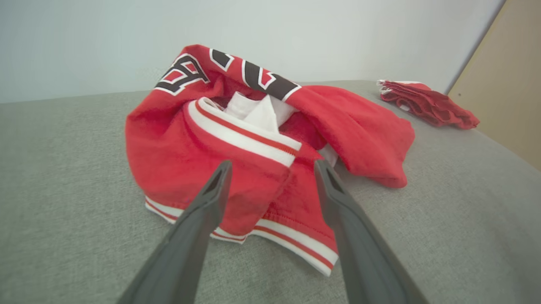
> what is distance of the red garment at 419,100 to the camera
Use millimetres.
362mm
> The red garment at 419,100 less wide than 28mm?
No
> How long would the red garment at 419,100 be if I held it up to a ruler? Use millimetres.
198mm
